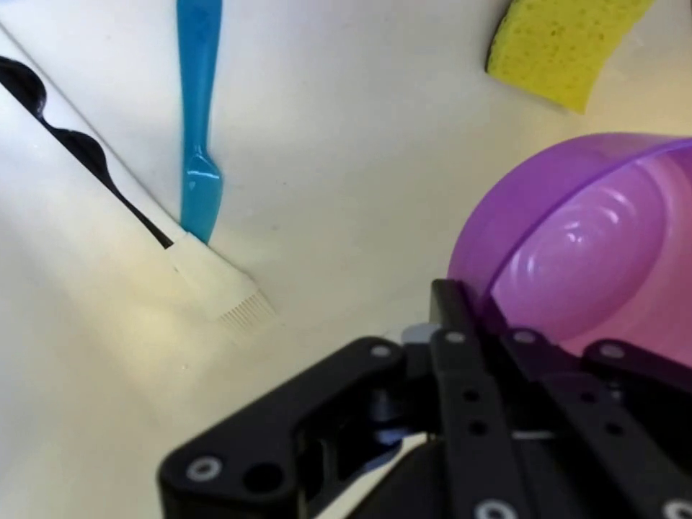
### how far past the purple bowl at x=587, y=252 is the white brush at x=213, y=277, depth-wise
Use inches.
around 5.5 inches

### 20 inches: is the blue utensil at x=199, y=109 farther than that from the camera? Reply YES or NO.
NO

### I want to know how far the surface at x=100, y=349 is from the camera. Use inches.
around 13.8 inches

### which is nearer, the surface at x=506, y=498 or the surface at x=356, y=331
the surface at x=506, y=498

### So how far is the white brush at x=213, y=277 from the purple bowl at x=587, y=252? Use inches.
around 8.9 inches

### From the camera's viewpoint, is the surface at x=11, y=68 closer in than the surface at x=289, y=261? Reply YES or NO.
YES

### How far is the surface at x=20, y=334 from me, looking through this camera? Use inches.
around 13.1 inches

